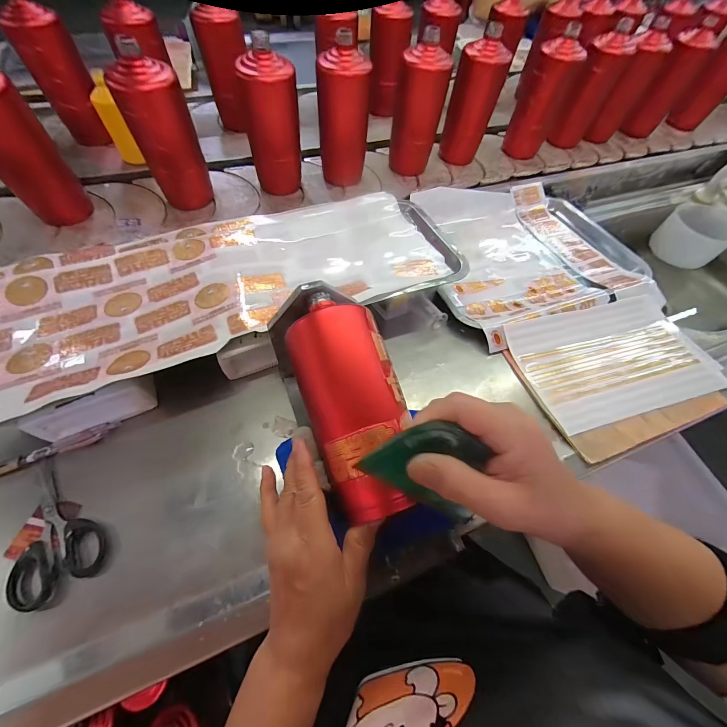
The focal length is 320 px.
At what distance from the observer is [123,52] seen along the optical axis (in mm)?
377

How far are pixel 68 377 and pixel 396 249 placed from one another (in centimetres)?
41.4

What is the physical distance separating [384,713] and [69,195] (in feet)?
2.359

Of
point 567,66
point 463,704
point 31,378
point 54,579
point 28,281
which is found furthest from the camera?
point 567,66

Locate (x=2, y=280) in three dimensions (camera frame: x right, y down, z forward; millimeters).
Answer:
(-430, -99, 376)

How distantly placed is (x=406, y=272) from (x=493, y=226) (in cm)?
26.4

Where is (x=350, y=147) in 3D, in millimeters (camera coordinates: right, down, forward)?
(-22, -370, 541)

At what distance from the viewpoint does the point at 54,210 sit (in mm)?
472

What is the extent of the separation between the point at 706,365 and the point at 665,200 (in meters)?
0.448

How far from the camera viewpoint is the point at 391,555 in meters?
0.276

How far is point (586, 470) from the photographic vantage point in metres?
0.338

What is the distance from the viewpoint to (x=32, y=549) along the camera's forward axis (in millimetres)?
277

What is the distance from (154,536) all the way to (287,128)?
561 millimetres

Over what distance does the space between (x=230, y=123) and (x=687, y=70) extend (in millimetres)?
951

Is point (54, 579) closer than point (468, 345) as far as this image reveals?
Yes

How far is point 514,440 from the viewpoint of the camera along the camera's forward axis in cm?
17.3

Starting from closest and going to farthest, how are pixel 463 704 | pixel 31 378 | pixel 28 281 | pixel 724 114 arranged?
pixel 463 704, pixel 31 378, pixel 28 281, pixel 724 114

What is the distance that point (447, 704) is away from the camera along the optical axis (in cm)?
20.0

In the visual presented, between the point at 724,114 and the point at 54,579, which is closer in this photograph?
the point at 54,579

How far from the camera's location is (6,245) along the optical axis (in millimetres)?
464

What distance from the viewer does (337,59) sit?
0.454 meters

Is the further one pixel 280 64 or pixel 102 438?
pixel 280 64

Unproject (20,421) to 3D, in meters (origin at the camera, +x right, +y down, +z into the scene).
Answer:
(-0.323, 0.055, 0.298)
